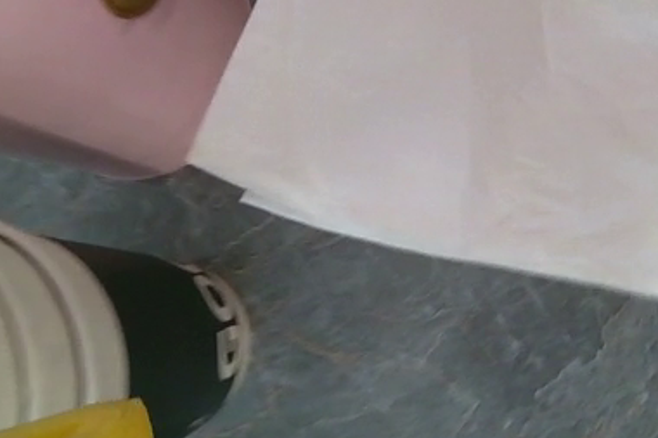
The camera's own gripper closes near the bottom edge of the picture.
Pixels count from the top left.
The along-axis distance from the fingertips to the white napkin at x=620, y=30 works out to 13.8 centimeters.
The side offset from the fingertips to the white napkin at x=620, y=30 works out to 6.0 centimeters right.
